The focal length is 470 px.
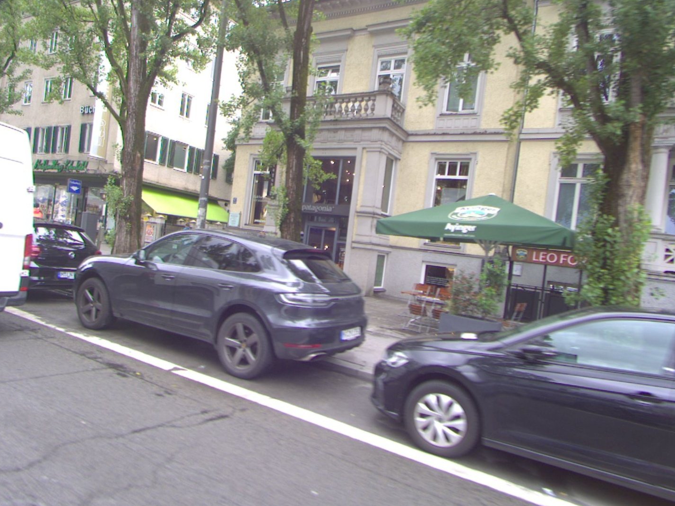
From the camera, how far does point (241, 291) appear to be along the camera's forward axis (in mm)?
5268

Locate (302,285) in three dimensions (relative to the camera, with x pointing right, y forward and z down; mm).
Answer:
(-390, 5148, 344)

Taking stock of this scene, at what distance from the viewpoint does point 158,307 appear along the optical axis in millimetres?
5897

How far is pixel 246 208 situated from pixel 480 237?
13699 mm

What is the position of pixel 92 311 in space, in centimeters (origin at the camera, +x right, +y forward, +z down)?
(-362, 674, 83)

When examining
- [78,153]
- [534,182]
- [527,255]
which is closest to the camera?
[527,255]

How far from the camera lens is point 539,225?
7.93m

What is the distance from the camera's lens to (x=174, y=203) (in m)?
26.5

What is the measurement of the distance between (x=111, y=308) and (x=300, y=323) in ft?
10.3

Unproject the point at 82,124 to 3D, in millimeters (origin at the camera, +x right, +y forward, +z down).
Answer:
(-14807, 26548, -7133)

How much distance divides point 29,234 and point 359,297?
4213mm

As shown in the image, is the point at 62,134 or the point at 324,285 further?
the point at 62,134

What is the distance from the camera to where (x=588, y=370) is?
3453 mm

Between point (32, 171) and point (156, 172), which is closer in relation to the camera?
point (32, 171)

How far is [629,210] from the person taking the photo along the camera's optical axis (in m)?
7.64

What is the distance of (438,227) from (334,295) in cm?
407

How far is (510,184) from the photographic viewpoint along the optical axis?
49.6ft

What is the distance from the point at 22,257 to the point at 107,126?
22.3m

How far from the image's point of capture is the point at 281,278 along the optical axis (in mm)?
5222

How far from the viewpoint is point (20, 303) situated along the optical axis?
18.6 ft

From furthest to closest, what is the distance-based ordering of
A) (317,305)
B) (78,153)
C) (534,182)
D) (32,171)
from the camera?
1. (78,153)
2. (534,182)
3. (32,171)
4. (317,305)

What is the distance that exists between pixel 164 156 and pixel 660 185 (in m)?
24.6

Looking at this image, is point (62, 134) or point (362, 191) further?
point (62, 134)
